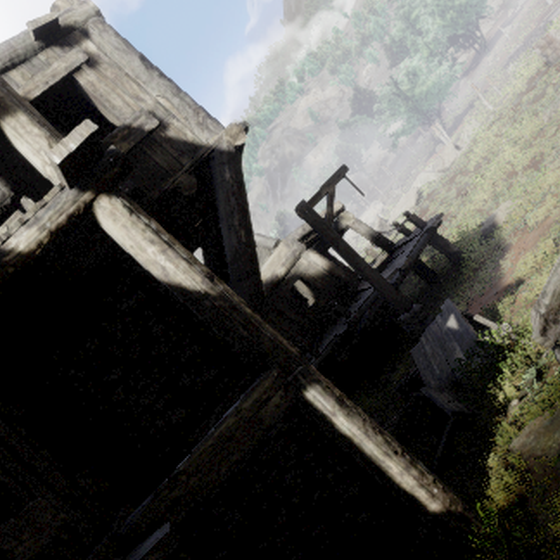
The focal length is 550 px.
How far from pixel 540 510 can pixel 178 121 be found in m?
6.86

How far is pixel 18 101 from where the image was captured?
5.73 metres

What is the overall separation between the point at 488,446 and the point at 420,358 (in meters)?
4.33

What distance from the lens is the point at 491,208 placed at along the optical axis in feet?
69.4

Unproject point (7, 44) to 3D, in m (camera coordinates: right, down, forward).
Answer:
(-3.73, -3.12, 8.21)

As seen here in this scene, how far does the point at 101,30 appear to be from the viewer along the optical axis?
27.8 feet

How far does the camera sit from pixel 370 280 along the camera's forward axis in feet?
43.2

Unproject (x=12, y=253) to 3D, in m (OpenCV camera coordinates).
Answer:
(-2.50, -0.20, 5.25)

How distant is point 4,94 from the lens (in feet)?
18.7

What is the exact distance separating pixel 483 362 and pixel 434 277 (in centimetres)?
1134

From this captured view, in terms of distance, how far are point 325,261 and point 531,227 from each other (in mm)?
6969

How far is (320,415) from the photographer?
5367 millimetres

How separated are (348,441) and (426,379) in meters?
5.88

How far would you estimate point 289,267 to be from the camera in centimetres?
1918

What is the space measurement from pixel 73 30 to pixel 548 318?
24.2 ft

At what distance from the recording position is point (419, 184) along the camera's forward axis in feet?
134

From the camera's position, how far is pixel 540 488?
212 inches

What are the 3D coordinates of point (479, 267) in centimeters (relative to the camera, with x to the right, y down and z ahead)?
(573, -21, 1625)
